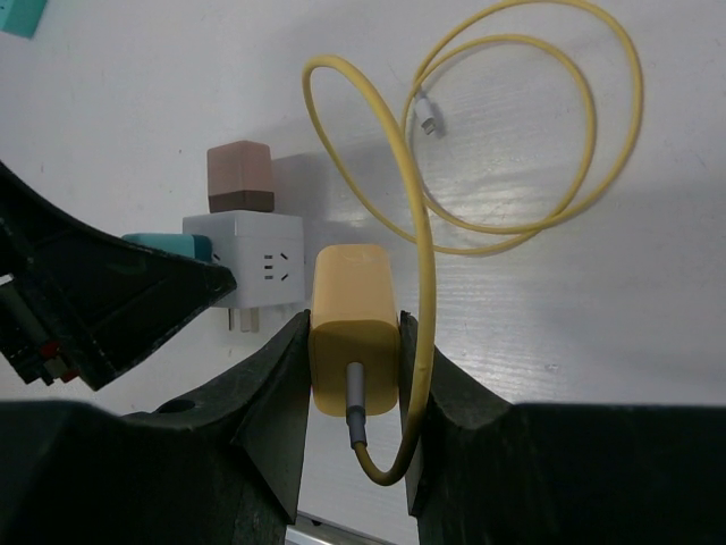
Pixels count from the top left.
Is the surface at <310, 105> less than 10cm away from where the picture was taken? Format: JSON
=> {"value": false}
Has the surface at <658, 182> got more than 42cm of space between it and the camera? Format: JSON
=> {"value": false}
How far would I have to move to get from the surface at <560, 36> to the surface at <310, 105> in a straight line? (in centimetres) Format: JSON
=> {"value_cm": 15.9}
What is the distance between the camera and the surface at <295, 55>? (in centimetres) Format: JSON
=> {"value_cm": 31.6}
